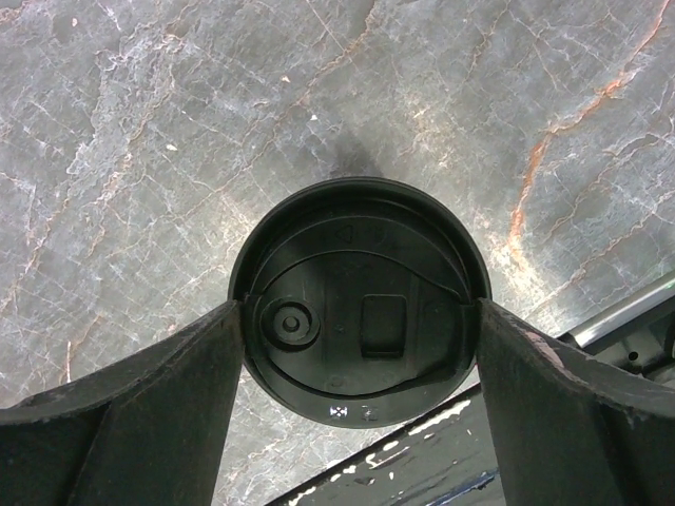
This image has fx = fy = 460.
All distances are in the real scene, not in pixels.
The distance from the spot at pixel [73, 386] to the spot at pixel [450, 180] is 21 cm.
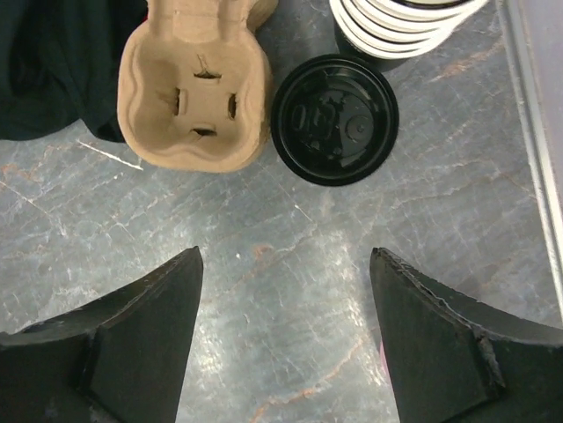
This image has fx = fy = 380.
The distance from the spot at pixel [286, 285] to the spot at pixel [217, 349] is 9 cm.
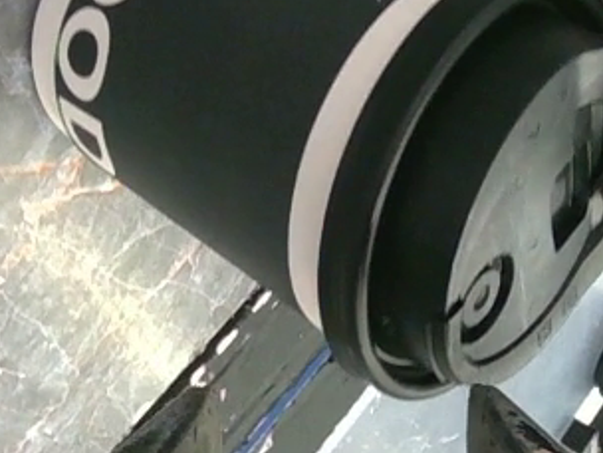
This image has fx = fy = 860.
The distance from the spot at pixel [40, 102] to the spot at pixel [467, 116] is 12 cm.
